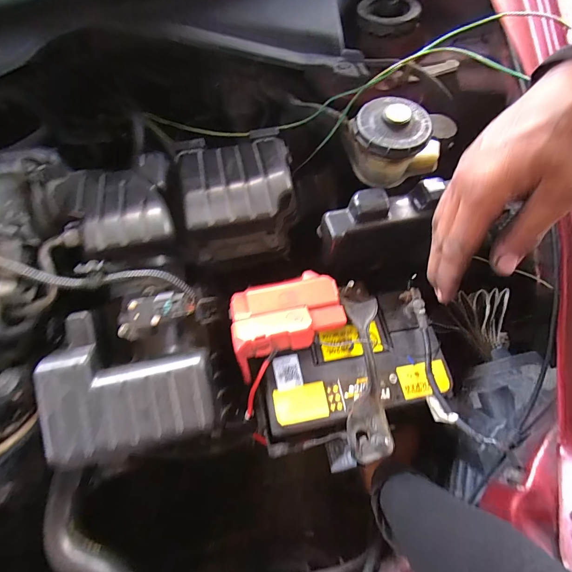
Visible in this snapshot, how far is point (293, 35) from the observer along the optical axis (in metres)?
0.376

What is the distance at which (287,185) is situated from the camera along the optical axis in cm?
33.7

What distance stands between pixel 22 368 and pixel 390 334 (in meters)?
0.383

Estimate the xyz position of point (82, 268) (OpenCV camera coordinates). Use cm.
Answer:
(-18.3, -1.6, 29.7)

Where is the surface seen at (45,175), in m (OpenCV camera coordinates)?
(-0.241, -0.110, 0.330)

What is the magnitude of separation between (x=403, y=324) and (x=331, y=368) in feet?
0.311

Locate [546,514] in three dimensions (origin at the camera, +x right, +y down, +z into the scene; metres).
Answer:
(0.196, 0.173, 0.252)

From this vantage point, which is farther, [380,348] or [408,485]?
[380,348]

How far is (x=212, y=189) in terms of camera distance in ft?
1.083

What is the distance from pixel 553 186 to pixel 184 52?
0.401 m

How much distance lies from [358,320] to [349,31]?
0.344m

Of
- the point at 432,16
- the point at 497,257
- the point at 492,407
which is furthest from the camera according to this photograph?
the point at 432,16

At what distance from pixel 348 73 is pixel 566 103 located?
26.2 cm

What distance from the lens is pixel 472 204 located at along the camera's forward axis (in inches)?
8.74

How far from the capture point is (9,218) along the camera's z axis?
1.025ft

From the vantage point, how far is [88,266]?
298 mm

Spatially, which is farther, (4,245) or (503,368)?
(503,368)

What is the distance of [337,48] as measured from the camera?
0.396 m

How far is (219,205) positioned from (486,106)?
355 mm

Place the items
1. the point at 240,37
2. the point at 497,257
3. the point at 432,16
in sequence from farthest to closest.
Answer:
the point at 432,16
the point at 240,37
the point at 497,257

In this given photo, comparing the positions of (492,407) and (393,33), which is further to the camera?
(393,33)

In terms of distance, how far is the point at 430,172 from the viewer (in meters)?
0.358

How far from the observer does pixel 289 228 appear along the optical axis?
0.415 m
